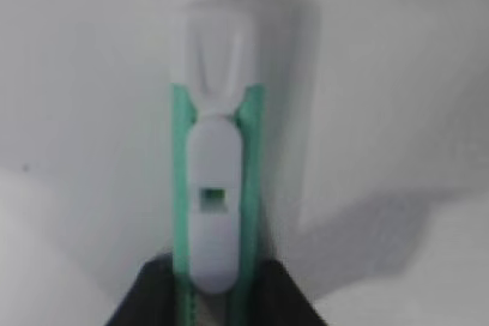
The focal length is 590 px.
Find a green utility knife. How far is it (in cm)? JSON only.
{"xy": [216, 89], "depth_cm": 9.9}
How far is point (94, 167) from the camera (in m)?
0.114
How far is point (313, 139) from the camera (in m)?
0.111
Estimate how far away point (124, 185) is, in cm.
11.5
